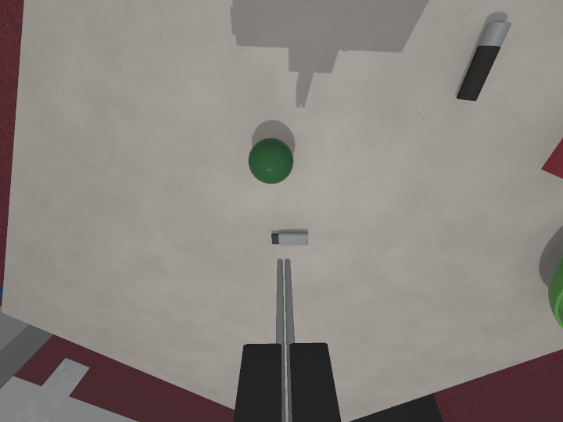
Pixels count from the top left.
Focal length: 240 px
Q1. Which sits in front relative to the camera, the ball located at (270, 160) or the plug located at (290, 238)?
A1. The closer one is the ball.

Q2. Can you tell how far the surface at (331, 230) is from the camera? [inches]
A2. Roughly 11.3 in.

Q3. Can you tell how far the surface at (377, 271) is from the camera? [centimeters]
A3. Its depth is about 31.2 cm.

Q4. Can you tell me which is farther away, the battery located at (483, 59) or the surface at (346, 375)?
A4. That would be the surface at (346, 375).

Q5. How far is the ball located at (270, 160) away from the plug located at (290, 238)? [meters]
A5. About 0.114 m, straight-line.

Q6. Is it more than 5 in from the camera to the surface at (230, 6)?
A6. Yes.

